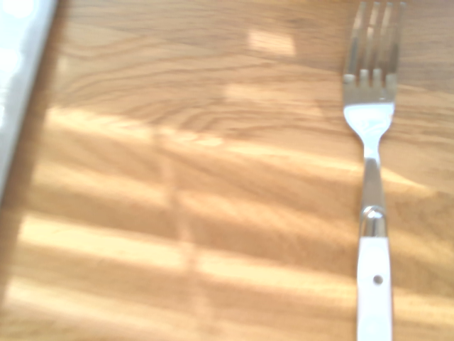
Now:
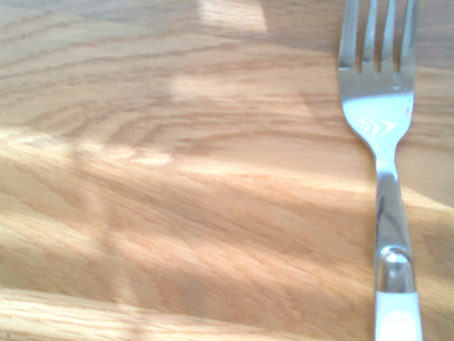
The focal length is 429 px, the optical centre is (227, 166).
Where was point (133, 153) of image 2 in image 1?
[196, 136]
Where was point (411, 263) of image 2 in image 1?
[385, 219]
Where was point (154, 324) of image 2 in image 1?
[205, 256]
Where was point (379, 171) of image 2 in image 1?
[365, 156]
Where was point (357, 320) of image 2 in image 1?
[347, 260]
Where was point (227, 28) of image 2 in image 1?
[265, 53]
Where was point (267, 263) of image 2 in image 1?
[286, 217]
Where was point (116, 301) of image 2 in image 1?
[179, 239]
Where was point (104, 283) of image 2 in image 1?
[172, 225]
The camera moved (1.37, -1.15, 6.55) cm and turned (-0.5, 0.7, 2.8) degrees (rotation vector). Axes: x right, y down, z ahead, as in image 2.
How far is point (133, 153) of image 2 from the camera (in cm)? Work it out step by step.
Match in image 1: (196, 136)
Lens distortion: small
With the camera's turn undone = (196, 136) rotated by (0.5, -0.7, -2.8) degrees = (189, 134)
Parallax in x = 189 - 133 = 56 px
Pixels from centre = 189 - 227 = -38 px
Depth = (focal length × move right - pixels from centre × move ahead) / parallax = (429 × 1.37 - (-38) × 6.55) / 56 = (587.73 - (-248.9)) / 56 = 836.63 / 56 = 14.9 cm
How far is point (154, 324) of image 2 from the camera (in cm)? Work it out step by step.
Match in image 1: (205, 256)
Lens distortion: small
With the camera's turn undone = (205, 256) rotated by (0.5, -0.7, -2.8) degrees = (204, 253)
Parallax in y = 253 - 324 = -71 px
Pixels from centre = 253 - 166 = 87 px
Depth = (focal length × move down - pixels from centre × move ahead) / parallax = (429 × (-1.15) - 87 × 6.55) / (-71) = (-493.35 - 569.85) / (-71) = -1063.2 / (-71) = 15.0 cm
